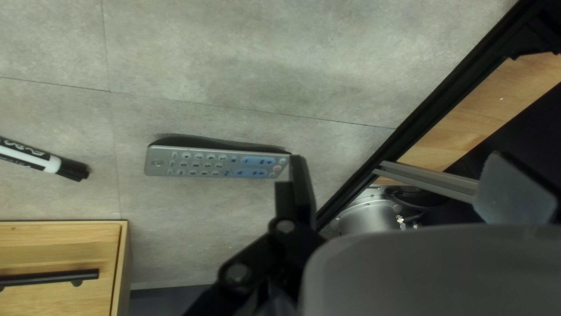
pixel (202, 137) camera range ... 32.5cm
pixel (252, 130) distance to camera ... 32.9cm
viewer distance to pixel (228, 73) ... 26.4cm
